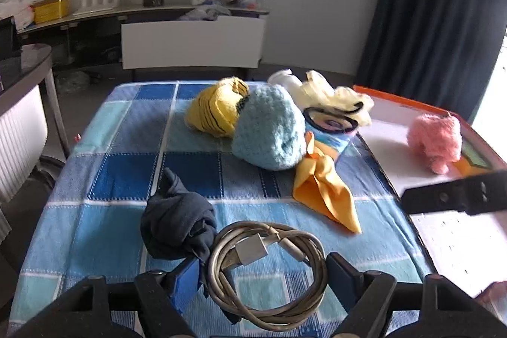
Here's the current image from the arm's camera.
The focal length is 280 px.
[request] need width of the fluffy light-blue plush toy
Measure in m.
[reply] 0.059 meters
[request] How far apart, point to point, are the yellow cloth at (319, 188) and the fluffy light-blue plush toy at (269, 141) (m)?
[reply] 0.059 meters
